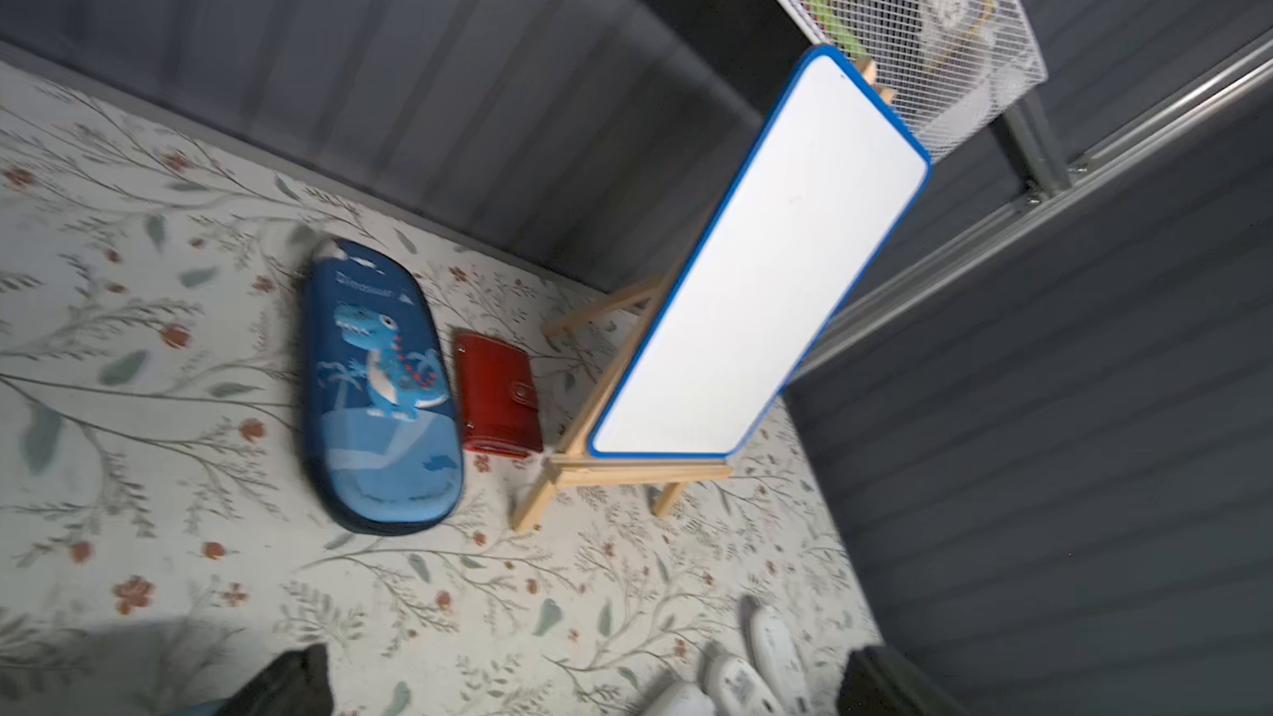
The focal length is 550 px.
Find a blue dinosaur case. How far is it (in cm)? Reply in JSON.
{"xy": [385, 461], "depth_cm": 36.7}
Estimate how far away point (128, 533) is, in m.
0.289
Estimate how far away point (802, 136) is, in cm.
34.6
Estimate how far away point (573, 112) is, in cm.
53.2
